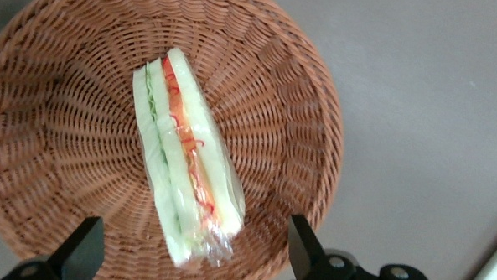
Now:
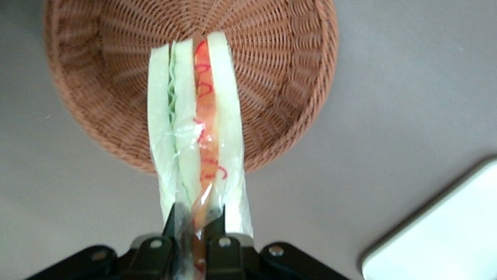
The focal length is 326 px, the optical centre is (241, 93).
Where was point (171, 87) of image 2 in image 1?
moved
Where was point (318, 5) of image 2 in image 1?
[308, 71]
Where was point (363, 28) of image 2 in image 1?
[360, 81]
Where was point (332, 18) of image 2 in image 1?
[328, 83]
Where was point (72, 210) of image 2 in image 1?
out of view
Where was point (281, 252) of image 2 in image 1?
on the gripper
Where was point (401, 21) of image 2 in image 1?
[400, 66]
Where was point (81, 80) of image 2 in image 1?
[30, 209]
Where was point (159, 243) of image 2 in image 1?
on the gripper
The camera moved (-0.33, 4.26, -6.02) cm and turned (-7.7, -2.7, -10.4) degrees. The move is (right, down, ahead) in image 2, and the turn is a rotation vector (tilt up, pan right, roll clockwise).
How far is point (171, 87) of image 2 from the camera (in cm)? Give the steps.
In image 1: it moved, so can't triangulate
Estimated depth ≈ 15.0 cm
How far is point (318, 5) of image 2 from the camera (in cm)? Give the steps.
In image 1: (308, 71)
Lens distortion: small
Corrected for the turn = (308, 71) rotated by (7.7, 2.7, 10.4) degrees = (332, 40)
Shift in y = 40 − 5 = 35 px
Pixels from centre = 40 − 93 = -53 px
Depth = (focal length × move down − pixels from centre × move ahead) / shift = (326 × 4.26 − (-53) × (-6.02)) / 35 = (1388.76 − 319.06) / 35 = 1069.7 / 35 = 30.6 cm
